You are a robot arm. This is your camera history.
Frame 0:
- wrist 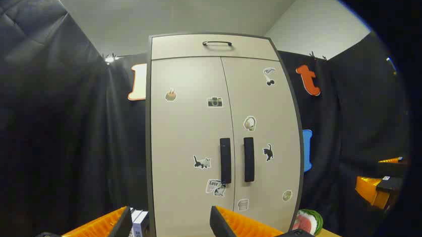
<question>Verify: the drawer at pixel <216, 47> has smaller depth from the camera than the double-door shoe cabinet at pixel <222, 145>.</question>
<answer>Nope.</answer>
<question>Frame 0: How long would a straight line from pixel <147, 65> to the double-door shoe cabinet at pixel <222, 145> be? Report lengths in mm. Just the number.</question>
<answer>390</answer>
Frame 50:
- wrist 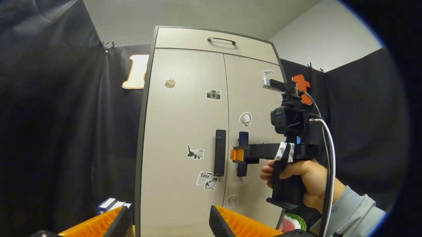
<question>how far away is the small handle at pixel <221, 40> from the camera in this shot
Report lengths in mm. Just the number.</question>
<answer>587</answer>
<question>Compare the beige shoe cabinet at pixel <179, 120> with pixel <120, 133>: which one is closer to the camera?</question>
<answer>beige shoe cabinet at pixel <179, 120></answer>
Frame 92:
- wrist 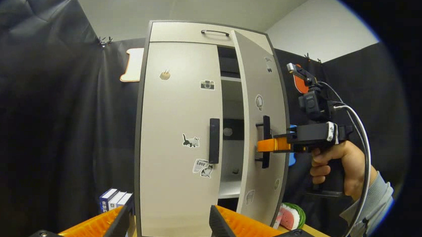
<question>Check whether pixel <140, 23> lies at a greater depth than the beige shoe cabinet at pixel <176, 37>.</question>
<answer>Yep.</answer>
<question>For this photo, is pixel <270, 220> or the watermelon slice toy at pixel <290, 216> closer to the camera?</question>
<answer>pixel <270, 220></answer>
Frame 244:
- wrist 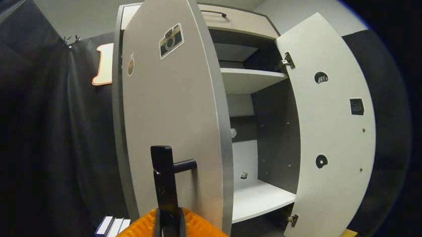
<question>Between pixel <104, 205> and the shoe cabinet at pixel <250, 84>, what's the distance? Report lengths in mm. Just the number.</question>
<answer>940</answer>
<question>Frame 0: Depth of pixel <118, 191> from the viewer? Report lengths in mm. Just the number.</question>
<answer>750</answer>
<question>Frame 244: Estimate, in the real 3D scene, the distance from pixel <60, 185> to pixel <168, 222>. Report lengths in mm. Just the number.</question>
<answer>694</answer>
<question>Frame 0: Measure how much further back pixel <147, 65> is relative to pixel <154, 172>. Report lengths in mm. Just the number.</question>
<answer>88</answer>
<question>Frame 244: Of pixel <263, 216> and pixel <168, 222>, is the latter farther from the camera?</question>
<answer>Nope.</answer>
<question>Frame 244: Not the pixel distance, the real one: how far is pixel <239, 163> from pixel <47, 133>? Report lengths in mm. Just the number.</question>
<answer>856</answer>
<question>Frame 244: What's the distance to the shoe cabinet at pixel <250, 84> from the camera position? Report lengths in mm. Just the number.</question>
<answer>561</answer>
